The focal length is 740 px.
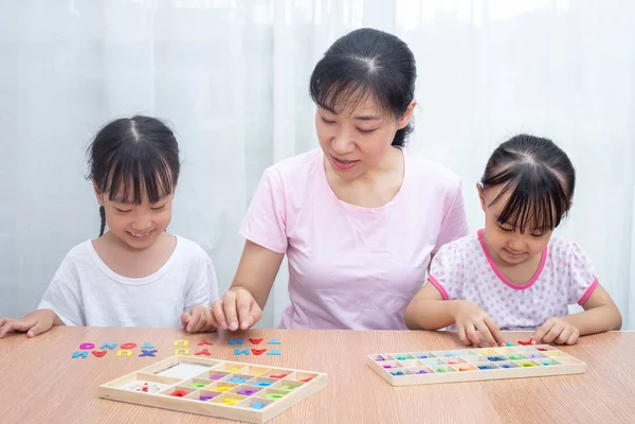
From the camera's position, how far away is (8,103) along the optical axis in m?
2.10

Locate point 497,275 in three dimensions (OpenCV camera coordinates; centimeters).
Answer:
(36, 13, 148)

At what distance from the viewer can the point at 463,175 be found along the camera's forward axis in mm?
2082

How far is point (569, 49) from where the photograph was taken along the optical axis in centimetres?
204

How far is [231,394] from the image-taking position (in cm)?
89

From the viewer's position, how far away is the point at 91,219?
6.96 feet

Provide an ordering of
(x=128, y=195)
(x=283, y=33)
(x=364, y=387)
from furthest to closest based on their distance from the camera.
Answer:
(x=283, y=33)
(x=128, y=195)
(x=364, y=387)

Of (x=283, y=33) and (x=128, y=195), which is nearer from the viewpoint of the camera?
(x=128, y=195)

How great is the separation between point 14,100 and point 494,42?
1364mm

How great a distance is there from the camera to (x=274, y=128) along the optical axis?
2.03 m

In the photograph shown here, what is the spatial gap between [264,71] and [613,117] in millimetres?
981

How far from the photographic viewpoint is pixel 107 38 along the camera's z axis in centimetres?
206

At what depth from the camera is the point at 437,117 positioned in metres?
2.06

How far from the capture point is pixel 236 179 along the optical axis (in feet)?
6.83

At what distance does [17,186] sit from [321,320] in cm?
107

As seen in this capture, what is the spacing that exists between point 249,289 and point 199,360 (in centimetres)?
50

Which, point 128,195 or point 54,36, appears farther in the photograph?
point 54,36

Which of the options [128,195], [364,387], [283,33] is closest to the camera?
[364,387]

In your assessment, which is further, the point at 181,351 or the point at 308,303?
the point at 308,303

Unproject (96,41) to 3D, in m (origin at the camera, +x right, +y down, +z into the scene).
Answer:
(-0.62, -0.48, 2.09)

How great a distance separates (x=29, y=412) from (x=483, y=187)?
953 mm

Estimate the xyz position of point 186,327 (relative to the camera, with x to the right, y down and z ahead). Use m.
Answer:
(-0.22, 0.19, 1.24)

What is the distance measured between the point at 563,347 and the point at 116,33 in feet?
4.83
